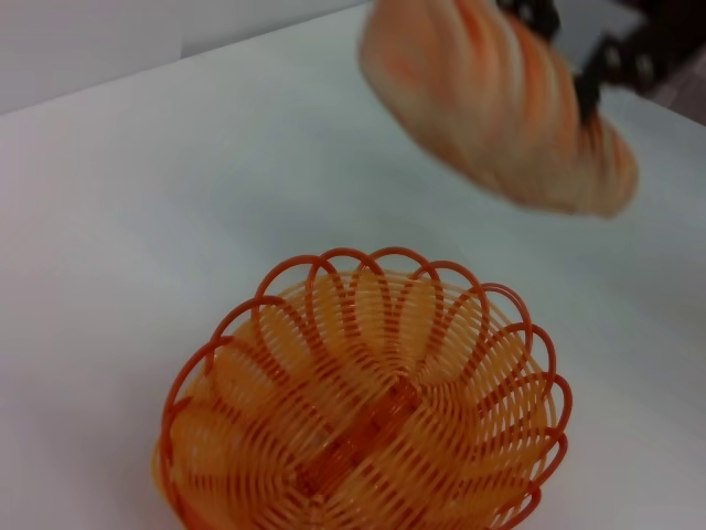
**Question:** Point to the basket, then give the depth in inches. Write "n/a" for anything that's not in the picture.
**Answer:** x=365, y=396, 11.5 inches

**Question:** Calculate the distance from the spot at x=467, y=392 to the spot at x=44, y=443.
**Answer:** Estimated: 7.0 inches.

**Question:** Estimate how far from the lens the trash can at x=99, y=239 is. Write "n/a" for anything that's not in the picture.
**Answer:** n/a

